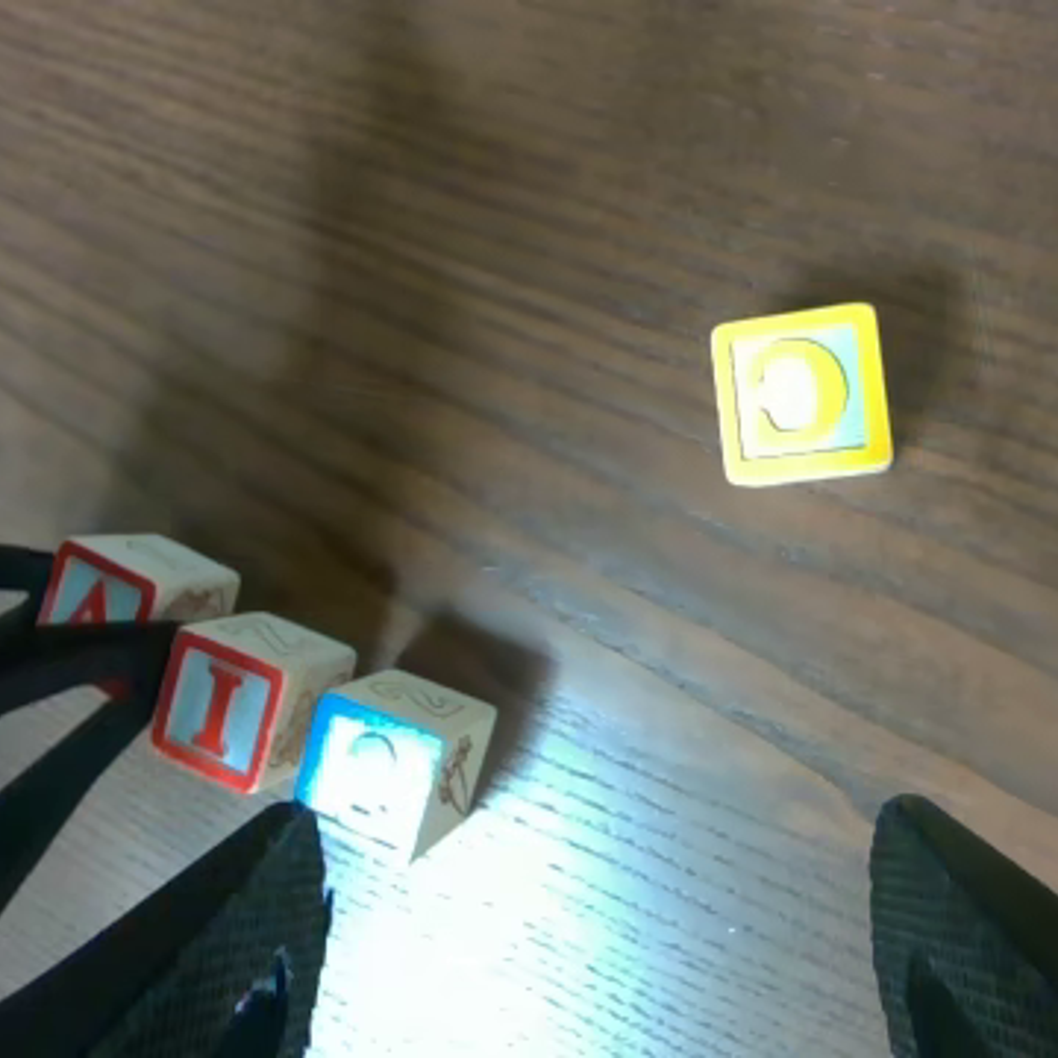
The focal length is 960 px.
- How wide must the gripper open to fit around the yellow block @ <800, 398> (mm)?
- 29 millimeters
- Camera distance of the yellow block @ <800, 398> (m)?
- 0.17 meters
